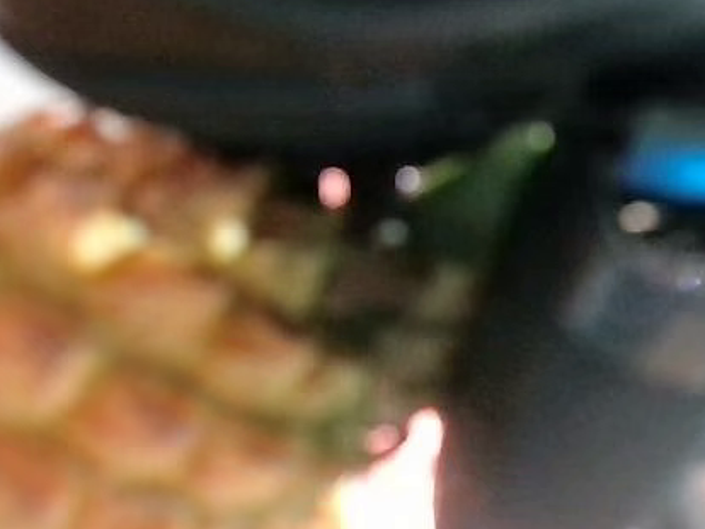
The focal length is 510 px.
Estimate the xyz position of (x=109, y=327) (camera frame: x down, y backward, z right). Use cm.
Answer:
(0.8, -7.0, -3.1)

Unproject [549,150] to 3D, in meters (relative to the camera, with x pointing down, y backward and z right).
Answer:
(-0.014, -0.061, 0.023)

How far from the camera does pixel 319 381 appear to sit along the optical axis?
73 mm

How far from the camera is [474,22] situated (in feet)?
0.168

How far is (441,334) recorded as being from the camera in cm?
7.8

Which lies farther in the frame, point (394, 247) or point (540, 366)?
point (394, 247)

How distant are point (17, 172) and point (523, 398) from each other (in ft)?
0.235

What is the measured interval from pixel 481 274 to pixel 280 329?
0.097 ft

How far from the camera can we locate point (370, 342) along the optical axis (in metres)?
0.080

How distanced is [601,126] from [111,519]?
81 mm

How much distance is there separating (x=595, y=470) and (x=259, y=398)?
0.045 metres

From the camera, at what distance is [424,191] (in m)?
0.081

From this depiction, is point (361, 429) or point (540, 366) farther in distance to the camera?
point (361, 429)

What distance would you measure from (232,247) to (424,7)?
0.126 feet

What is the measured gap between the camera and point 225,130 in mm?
69

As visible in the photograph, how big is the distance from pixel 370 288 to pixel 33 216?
0.044m

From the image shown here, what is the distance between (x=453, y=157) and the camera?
0.071 m

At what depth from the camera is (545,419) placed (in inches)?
2.26

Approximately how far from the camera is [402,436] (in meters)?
0.085

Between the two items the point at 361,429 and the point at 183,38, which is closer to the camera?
the point at 183,38

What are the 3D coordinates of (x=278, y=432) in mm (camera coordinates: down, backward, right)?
(24, -73, -11)
